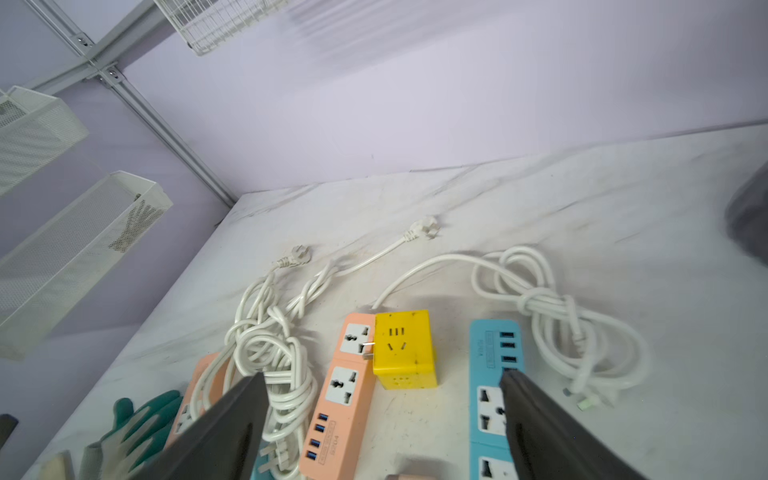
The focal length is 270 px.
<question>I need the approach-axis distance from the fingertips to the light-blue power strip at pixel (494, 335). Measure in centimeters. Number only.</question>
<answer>13.9</answer>
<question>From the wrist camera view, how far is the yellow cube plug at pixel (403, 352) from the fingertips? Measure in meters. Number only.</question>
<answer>0.189</answer>
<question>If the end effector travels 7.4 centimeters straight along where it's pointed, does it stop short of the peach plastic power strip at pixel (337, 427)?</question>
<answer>yep</answer>
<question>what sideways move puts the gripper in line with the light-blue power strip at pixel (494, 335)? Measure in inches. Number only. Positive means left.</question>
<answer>-4.5</answer>
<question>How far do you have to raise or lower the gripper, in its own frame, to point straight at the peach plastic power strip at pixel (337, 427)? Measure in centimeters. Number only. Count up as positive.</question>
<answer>-20.6</answer>
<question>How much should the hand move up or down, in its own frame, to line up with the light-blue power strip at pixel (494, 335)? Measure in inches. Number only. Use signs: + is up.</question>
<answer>-4.7</answer>
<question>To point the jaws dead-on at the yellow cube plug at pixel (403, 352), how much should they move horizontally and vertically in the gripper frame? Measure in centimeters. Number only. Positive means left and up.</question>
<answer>[-2.3, -13.3]</answer>
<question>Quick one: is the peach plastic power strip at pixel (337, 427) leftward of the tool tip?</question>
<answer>yep</answer>
